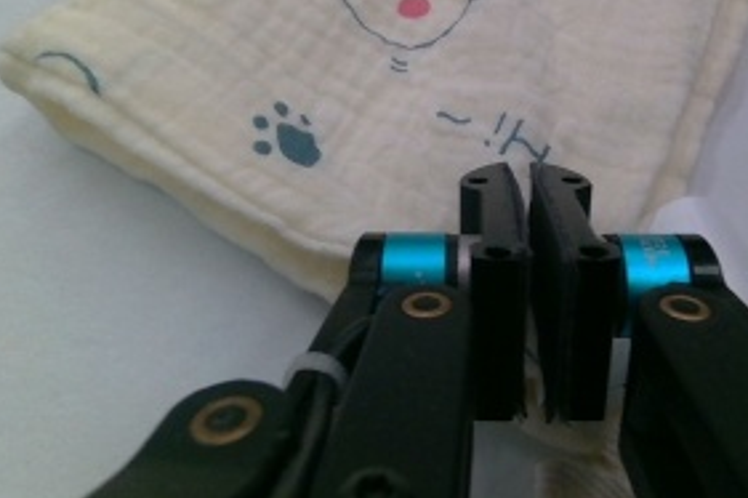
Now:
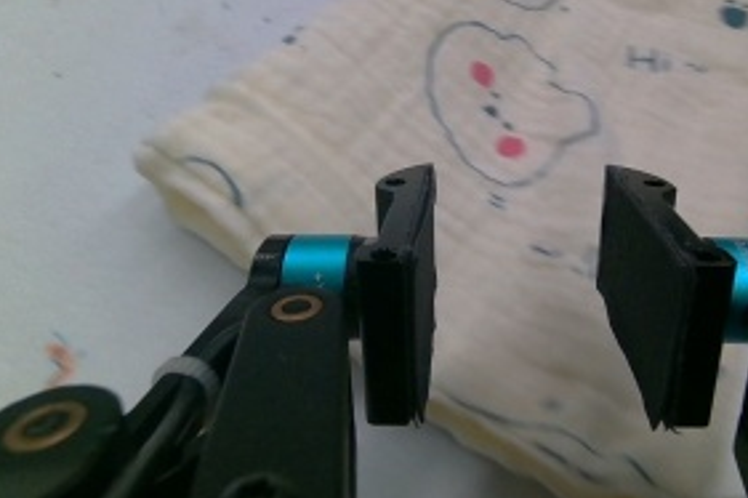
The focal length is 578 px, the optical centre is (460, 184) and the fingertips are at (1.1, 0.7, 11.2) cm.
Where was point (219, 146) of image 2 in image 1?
[72, 34]
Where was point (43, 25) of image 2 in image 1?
out of view
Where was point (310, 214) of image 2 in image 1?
[183, 88]
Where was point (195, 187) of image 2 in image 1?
[53, 85]
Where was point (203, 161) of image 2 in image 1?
[55, 53]
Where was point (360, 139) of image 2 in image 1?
[237, 2]
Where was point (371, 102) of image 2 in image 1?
out of view
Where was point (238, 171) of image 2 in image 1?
[93, 57]
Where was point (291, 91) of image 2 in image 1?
out of view
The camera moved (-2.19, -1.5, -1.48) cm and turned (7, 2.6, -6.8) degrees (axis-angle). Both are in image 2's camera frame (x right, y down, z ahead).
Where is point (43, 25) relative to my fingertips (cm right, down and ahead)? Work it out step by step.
Same point in image 1: out of view, so can't triangulate
Depth by eye ≈ 18.8 cm
Right of the camera ≈ -13.7 cm
Down from the camera ≈ -5.3 cm
From the fingertips = (right, down, depth) − fingertips = (-13.7, -5.3, 18.8) − (1.1, 0.7, 11.2) = (-14.8, -6.0, 7.6) cm
Is that point where the fingertips would close? no
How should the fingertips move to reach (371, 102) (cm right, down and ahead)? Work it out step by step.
Same point in image 1: out of view, so can't triangulate
Depth by eye ≈ 16.0 cm
Right of the camera = (x − centre x) × depth ÷ focal length = (371 − 460) × 16.0 ÷ 578 = -2.5 cm
Down from the camera = (y − centre y) × depth ÷ focal length = (102 − 184) × 16.0 ÷ 578 = -2.3 cm
From the fingertips = (right, down, depth) − fingertips = (-2.5, -2.3, 16.0) − (1.1, 0.7, 11.2) = (-3.6, -3.0, 4.8) cm
Is that point where the fingertips would close? no
